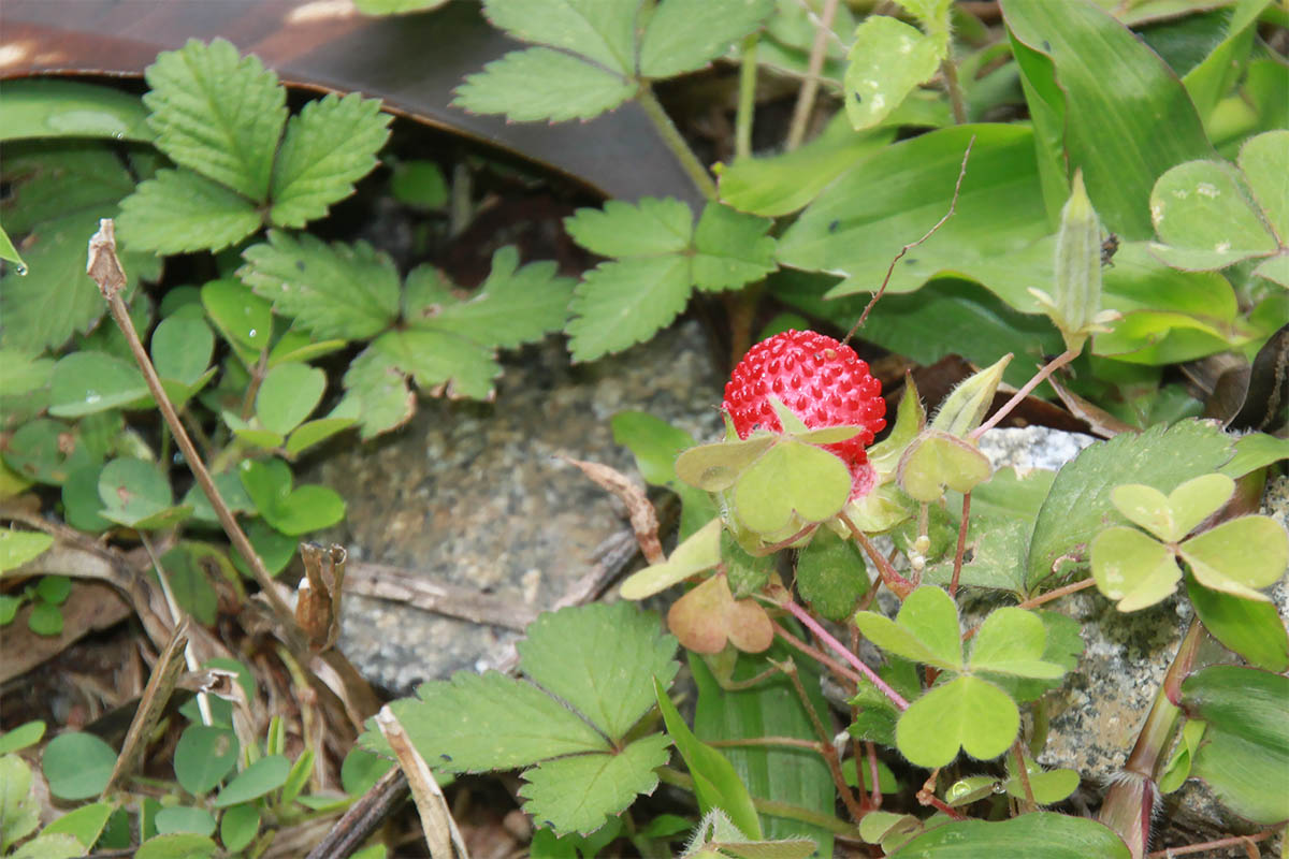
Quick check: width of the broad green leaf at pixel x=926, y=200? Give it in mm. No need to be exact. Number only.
12

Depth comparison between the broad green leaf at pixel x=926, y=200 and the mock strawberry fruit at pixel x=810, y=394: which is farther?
broad green leaf

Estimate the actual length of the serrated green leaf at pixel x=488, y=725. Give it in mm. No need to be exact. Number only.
18

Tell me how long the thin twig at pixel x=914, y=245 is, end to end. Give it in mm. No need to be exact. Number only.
19

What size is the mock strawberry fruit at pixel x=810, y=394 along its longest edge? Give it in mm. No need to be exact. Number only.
11

